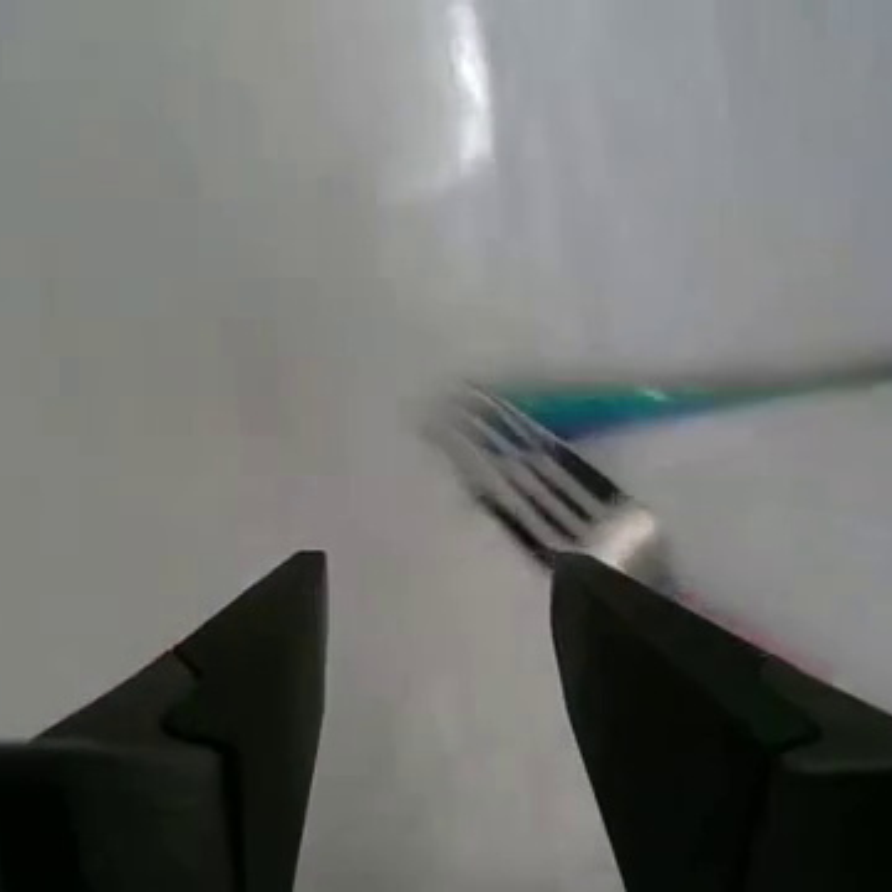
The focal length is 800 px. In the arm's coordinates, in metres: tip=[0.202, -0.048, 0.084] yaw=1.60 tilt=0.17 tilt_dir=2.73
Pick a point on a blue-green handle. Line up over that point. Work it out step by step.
Blue-green handle: at (729, 392)
Spot straight below the gripper: (381, 450)
Gap right in the image ≈ 0.088 m
Gap up in the image ≈ 0.013 m
Image right, in the arm's axes = (cos(yaw), sin(yaw)) = (cos(1.60), sin(1.60)) = (-0.029, 1.000)
Image up, in the arm's axes = (-sin(yaw), cos(yaw)) = (-1.000, -0.029)
Move = gap right * image right + gap up * image up = 0.088 * (-0.029, 1.000) + 0.013 * (-1.000, -0.029) = (-0.016, 0.088) m
New position = tip + move = (0.202, -0.048) + (-0.016, 0.088) = (0.186, 0.040) m
Length of the move = sqrt((-0.016)^2 + 0.088^2) = 0.089 m
Lined up already (within 0.02 m)? 0.089 >= 0.02, so no
